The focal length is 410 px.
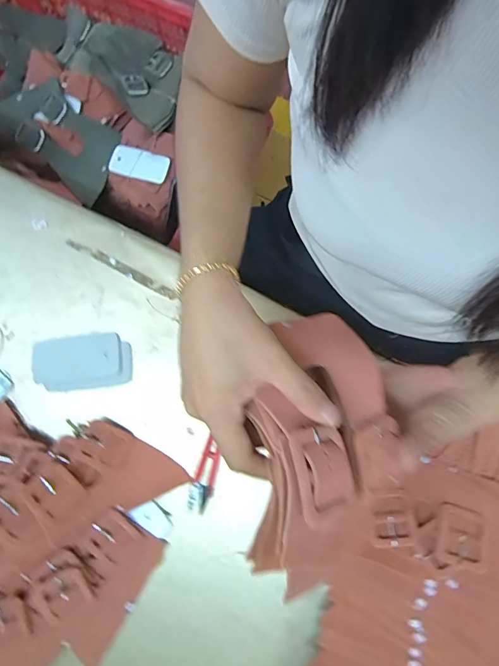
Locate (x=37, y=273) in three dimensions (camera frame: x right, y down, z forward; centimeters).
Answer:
(-25.2, -7.0, 49.4)

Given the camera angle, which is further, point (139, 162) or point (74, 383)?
point (139, 162)

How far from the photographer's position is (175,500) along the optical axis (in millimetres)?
461

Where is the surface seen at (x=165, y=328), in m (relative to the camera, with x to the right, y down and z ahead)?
(-0.098, -0.005, 0.481)

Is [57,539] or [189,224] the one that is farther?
[57,539]

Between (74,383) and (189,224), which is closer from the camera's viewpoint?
(189,224)

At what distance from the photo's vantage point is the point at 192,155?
31.6cm

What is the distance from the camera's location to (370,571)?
1.338 ft

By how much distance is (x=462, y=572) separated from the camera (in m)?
0.390

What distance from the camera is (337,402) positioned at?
0.953 feet

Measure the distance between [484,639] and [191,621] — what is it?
29.1cm

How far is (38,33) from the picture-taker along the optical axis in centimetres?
83.5

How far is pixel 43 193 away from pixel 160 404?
294mm

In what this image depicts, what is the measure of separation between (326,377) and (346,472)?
2.79 inches

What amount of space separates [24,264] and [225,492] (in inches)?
14.02

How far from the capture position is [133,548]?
1.474 ft

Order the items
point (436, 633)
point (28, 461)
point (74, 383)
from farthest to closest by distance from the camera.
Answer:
point (74, 383) > point (28, 461) > point (436, 633)

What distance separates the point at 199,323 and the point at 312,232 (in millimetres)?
105

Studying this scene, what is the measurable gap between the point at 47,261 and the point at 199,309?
318 millimetres

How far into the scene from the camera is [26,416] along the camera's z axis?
47.8 centimetres

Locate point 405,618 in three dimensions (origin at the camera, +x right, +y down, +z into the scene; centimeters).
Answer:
(14.9, 27.2, 39.6)

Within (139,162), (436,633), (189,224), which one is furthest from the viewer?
(139,162)

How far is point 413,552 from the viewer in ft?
1.328
